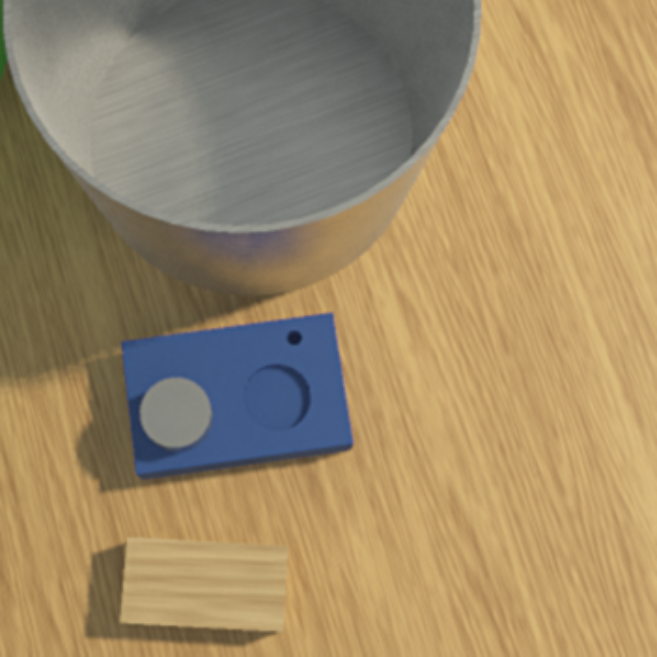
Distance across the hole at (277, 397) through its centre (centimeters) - 3 centimetres
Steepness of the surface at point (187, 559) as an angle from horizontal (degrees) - 0 deg
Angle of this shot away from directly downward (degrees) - 13 deg
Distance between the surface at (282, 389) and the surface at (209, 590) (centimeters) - 9 centimetres
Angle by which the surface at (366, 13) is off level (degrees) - 85 deg
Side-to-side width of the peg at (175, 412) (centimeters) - 3 centimetres
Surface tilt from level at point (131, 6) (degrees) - 85 deg
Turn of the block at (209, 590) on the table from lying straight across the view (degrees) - 3 deg
